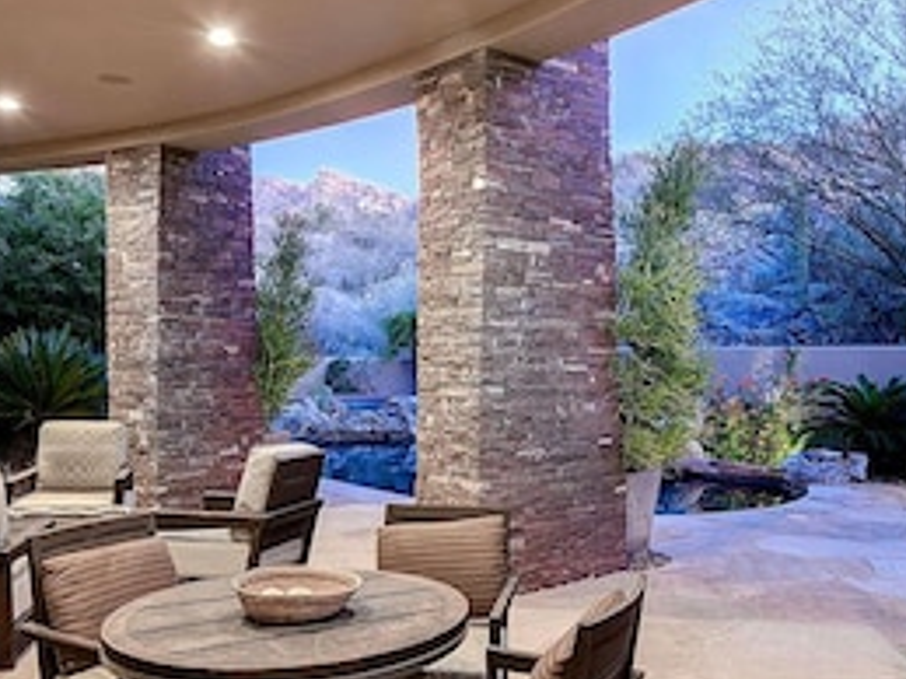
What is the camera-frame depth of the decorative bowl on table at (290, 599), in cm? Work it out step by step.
Edge pixels: (236, 592), (357, 592)
Physical size parallel to the image plane ≈ 29.9 cm
Apparent size = 357 − 236 = 121 px
Focal length ≈ 950 px
Depth = focal length × physical size / apparent size = 950 × 29.9 / 121 = 234.8 cm
